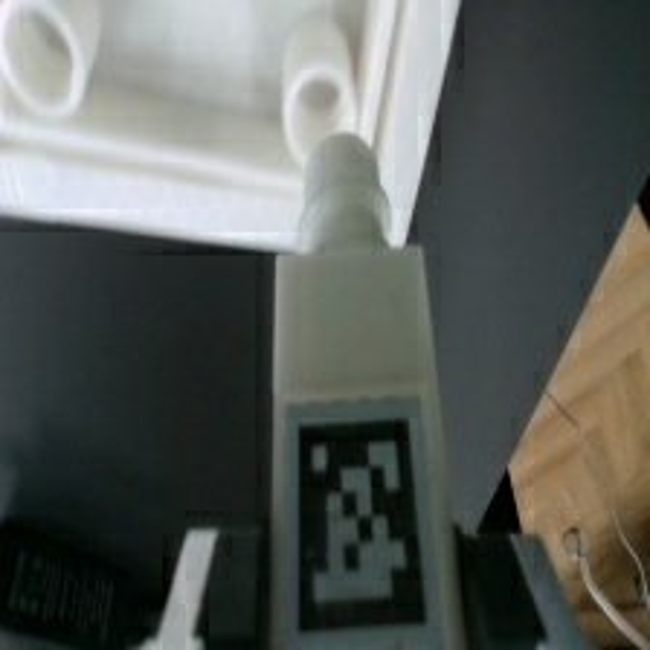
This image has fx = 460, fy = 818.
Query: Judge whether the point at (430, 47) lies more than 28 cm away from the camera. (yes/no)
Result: no
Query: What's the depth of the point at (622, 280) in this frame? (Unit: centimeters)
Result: 140.9
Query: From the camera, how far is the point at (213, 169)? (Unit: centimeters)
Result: 21.5
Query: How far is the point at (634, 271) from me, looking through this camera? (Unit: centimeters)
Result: 139.8
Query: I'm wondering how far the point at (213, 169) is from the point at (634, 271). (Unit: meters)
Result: 1.537
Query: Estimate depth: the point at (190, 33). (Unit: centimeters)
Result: 21.4
